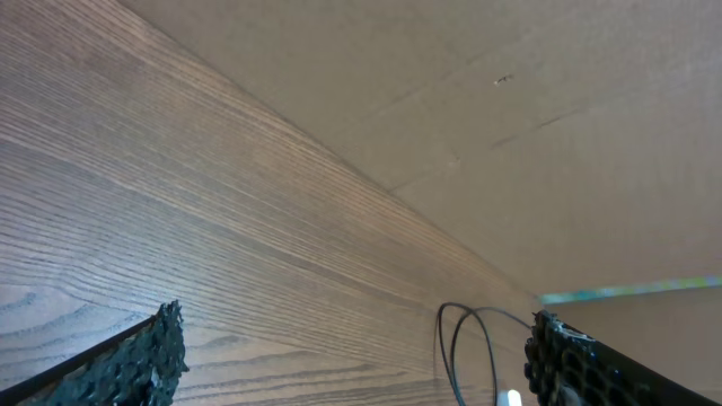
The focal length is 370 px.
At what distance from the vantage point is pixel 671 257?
75.7cm

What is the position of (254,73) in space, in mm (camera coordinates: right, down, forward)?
(-116, -140, 395)

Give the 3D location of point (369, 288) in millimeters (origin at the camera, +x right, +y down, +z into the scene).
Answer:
(10, 109, 476)

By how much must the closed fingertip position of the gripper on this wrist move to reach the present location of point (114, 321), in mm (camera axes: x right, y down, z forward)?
(-172, 49, 159)

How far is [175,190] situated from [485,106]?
339 mm

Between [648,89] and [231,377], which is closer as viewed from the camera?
[231,377]

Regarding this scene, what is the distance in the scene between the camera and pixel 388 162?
520 mm

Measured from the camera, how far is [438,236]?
66.9 cm

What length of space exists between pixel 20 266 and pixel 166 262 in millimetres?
87

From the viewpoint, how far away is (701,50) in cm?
35.1

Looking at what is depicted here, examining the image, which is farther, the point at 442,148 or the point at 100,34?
the point at 442,148

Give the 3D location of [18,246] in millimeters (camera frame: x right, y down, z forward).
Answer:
(-216, 27, 228)

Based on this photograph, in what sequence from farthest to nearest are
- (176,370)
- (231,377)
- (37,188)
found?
(231,377), (37,188), (176,370)

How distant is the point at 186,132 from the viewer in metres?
0.34

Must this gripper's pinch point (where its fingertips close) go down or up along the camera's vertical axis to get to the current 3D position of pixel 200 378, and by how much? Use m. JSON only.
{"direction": "down", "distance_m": 0.104}

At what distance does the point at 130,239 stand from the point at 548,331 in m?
0.29

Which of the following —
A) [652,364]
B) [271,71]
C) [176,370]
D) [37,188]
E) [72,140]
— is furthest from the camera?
[652,364]

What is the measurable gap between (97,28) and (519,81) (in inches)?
15.84

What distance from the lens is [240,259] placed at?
346 millimetres

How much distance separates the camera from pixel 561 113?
42.9 centimetres

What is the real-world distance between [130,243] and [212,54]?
0.688 feet

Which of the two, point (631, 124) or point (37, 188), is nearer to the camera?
point (37, 188)

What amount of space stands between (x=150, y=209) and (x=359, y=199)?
0.28m

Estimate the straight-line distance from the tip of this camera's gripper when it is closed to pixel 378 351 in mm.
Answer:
388

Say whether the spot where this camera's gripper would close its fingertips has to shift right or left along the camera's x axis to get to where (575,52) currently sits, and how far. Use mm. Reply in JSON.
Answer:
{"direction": "right", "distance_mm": 212}

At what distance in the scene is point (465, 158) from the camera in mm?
507

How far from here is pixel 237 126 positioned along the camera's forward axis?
1.278ft
